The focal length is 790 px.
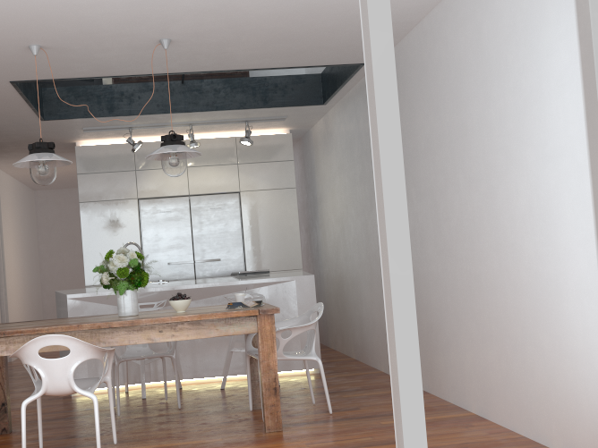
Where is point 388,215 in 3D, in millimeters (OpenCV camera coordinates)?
(322, -32, 2910)

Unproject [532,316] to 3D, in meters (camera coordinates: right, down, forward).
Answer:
(1.15, 0.46, 4.00)

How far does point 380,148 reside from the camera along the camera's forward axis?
115 inches

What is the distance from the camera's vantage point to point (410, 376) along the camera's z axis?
2.89 meters

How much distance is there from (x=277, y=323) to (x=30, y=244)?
777 cm

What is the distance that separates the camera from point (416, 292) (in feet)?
18.9

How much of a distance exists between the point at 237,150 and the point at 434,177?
395cm

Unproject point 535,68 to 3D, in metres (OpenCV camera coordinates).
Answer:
(1.10, -0.73, 3.80)

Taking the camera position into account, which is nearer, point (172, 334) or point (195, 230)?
point (172, 334)

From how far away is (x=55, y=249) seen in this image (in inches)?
507

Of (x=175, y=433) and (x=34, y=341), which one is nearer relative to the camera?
(x=34, y=341)

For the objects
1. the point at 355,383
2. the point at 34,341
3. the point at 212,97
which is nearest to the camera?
the point at 34,341

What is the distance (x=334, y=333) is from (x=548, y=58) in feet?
17.8

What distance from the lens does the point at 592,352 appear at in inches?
136

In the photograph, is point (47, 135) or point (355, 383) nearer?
point (355, 383)

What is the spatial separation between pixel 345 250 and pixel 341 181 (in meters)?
0.68

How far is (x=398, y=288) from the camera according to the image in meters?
2.90

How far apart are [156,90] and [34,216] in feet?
19.9

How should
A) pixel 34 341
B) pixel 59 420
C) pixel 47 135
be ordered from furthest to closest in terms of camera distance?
pixel 47 135 > pixel 59 420 > pixel 34 341

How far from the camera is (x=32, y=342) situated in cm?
414

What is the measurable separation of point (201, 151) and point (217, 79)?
1333mm

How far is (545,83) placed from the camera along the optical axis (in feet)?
12.2

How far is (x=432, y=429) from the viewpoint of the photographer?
4.47m
